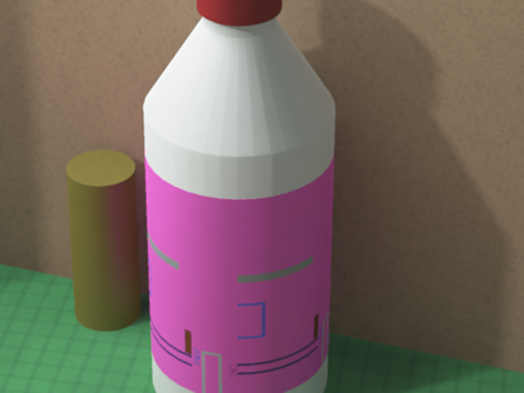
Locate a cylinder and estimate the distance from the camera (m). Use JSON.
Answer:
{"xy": [104, 239], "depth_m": 0.745}

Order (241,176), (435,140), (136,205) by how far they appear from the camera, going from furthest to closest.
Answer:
(136,205), (435,140), (241,176)

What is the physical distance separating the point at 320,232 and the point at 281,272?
2.1cm

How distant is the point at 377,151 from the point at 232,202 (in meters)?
0.080

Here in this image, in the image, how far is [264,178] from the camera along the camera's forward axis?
25.86 inches

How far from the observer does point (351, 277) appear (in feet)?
2.464

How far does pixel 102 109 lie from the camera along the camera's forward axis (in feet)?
2.456

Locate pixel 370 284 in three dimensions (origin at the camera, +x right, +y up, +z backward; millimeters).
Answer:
(43, -35, -750)

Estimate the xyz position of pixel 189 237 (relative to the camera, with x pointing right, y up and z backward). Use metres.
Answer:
(-0.026, -0.015, -0.674)

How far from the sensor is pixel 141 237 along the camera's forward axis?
0.776 metres

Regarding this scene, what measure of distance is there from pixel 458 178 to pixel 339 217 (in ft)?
0.176

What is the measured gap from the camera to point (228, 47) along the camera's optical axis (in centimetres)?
65.0

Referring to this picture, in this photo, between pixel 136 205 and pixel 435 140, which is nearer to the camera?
pixel 435 140

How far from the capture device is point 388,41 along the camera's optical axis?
2.263 ft

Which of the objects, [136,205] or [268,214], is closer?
[268,214]

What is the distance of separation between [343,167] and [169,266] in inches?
3.27

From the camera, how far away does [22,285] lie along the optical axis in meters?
0.796

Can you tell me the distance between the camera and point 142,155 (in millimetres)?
754
